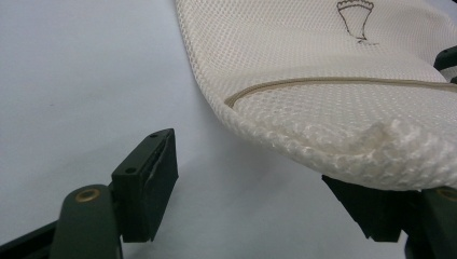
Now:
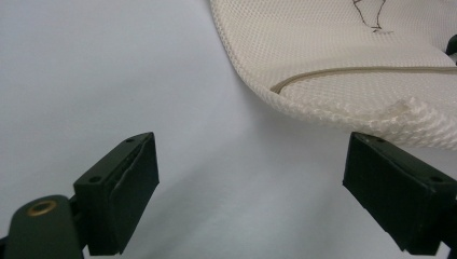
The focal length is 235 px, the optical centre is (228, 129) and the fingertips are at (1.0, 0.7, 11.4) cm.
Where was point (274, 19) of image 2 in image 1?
[248, 21]
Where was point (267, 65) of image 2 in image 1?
[233, 71]
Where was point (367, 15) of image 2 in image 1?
[351, 24]
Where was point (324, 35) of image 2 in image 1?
[304, 42]
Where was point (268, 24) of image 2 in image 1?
[241, 25]
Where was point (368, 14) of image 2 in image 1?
[353, 23]
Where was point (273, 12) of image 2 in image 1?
[248, 13]
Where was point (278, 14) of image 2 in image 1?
[254, 15]
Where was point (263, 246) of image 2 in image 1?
out of view
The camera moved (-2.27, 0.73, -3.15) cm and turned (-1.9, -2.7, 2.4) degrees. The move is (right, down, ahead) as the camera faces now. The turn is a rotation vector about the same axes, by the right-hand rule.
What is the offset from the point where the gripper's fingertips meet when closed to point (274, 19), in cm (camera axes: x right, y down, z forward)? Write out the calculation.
Match in image 1: (248, 21)
Lens distortion: small
Corrected for the turn = (248, 21) rotated by (1.9, 2.7, -2.4) degrees = (255, 10)
Disparity in x = 255 - 274 = -19 px
Pixels from centre = 255 - 228 = 27 px
Depth = (focal length * move right - pixels from centre * move ahead) / disparity = (235 * (-2.27) - 27 * (-3.15)) / (-19) = (-533.45 - (-85.05)) / (-19) = -448.4 / (-19) = 23.6 cm
Right of the camera = (x - centre x) * depth / focal length = (274 - 228) * 23.6 / 235 = 4.6 cm
Down from the camera = (y - centre y) * depth / focal length = (19 - 129) * 23.6 / 235 = -11.0 cm
From the fingertips = (right, down, depth) - fingertips = (4.6, -11.0, 23.6) - (1.0, 0.7, 11.4) = (3.6, -11.7, 12.2) cm
Would the fingertips close on that exact spot? no
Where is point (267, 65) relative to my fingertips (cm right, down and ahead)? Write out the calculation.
Match in image 1: (233, 71)
Lens distortion: small
Corrected for the turn = (233, 71) rotated by (1.9, 2.7, -2.4) degrees = (242, 62)
Disparity in x = 242 - 267 = -25 px
Pixels from centre = 242 - 228 = 14 px
Depth = (focal length * move right - pixels from centre * move ahead) / disparity = (235 * (-2.27) - 14 * (-3.15)) / (-25) = (-533.45 - (-44.1)) / (-25) = -489.35 / (-25) = 19.6 cm
Right of the camera = (x - centre x) * depth / focal length = (267 - 228) * 19.6 / 235 = 3.3 cm
Down from the camera = (y - centre y) * depth / focal length = (65 - 129) * 19.6 / 235 = -5.3 cm
From the fingertips = (right, down, depth) - fingertips = (3.3, -5.3, 19.6) - (1.0, 0.7, 11.4) = (2.3, -6.0, 8.2) cm
Would the fingertips close on that exact spot? no
